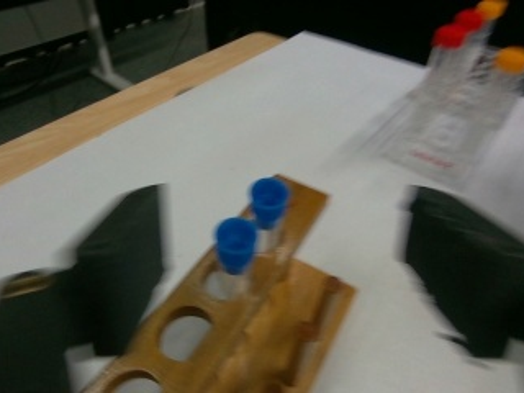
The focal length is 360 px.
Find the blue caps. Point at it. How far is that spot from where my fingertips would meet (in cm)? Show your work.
Where the fingertips would meet: pixel (284, 217), depth ≈ 11.2 cm
Blue caps: pixel (236, 243), depth ≈ 13.3 cm
Forward = object depth - fingertip depth = 13.3 - 11.2 = 2.1 cm
Right of the fingertips ≈ -1.6 cm
Down from the fingertips ≈ 1.1 cm
Total distance = √(forward² + right² + down²) = √(2.1² + (-1.6)² + 1.1²) = 2.9 cm
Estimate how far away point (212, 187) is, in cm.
32.6
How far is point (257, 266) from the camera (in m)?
0.164
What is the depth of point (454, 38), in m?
0.272
